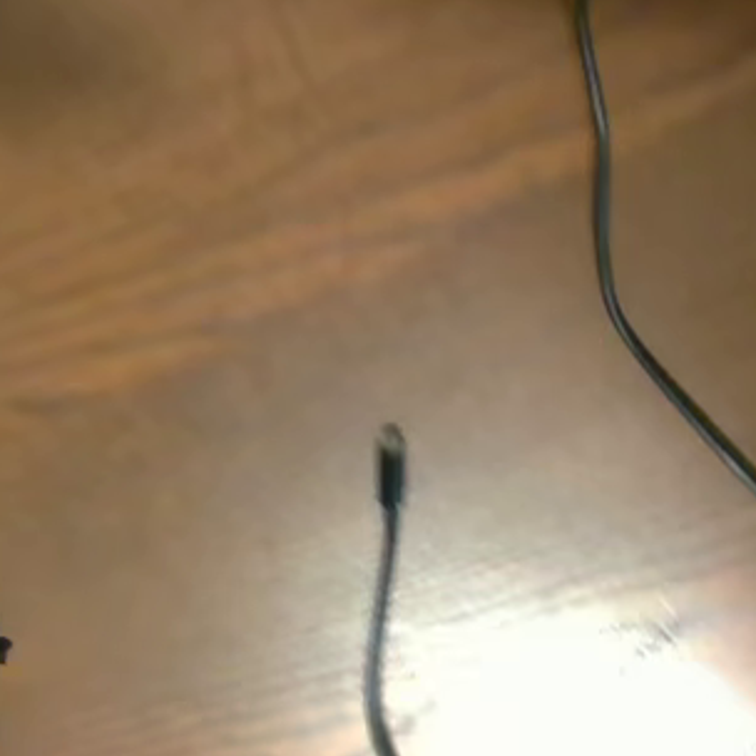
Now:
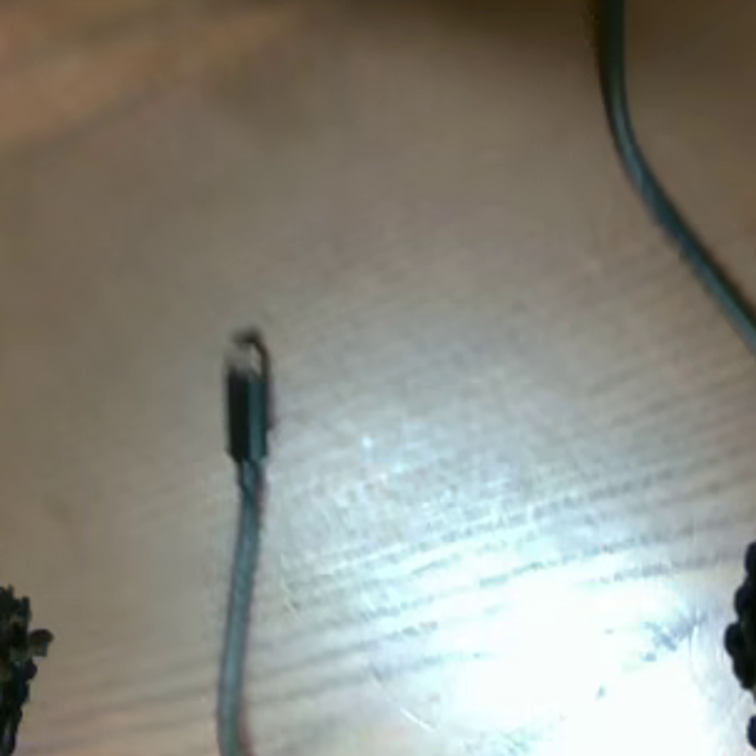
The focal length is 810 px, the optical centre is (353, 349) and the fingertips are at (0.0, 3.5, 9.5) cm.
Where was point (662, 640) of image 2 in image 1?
[661, 634]
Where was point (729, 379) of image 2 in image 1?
[688, 456]
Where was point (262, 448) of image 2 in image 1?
[398, 497]
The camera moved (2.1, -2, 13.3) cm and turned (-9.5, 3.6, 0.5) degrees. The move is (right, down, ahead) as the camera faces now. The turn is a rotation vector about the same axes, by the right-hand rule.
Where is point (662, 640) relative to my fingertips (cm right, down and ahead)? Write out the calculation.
Match in image 1: (661, 634)
Lens distortion: small
Without the rotation = (661, 634) rotated by (9.5, -3.6, -0.5) degrees = (594, 484)
Shift in y = 484 - 640 = -156 px
Pixels from centre = 484 - 349 = 135 px
Depth = (focal length × move down - pixels from centre × move ahead) / shift = (810 × (-2) - 135 × 13.3) / (-156) = (-1620 - 1795.5) / (-156) = -3415.5 / (-156) = 21.9 cm
Right of the camera = (x - centre x) × depth / focal length = (662 - 353) × 21.9 / 810 = 8.4 cm
Down from the camera = (y - centre y) × depth / focal length = (640 - 349) × 21.9 / 810 = 7.9 cm
Offset = (right, down, depth) - fingertips = (8.4, 7.9, 21.9) - (0.0, 3.5, 9.5) = (8.4, 4.4, 12.4) cm
Would the fingertips close on that exact spot? no
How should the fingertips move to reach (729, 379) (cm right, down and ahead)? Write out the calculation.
Match in image 1: (688, 456)
Lens distortion: small
Without the rotation = (688, 456) rotated by (9.5, -3.6, -0.5) degrees = (628, 318)
Shift in x = 628 - 729 = -101 px
Pixels from centre = 628 - 353 = 275 px
Depth = (focal length × move right - pixels from centre × move ahead) / shift = (810 × 2.1 - 275 × 13.3) / (-101) = (1701 - 3657.5) / (-101) = -1956.5 / (-101) = 19.4 cm
Right of the camera = (x - centre x) × depth / focal length = (729 - 353) × 19.4 / 810 = 9.0 cm
Down from the camera = (y - centre y) × depth / focal length = (379 - 349) × 19.4 / 810 = 0.7 cm
Offset = (right, down, depth) - fingertips = (9.0, 0.7, 19.4) - (0.0, 3.5, 9.5) = (9.0, -2.8, 9.9) cm
Would the fingertips close on that exact spot? no
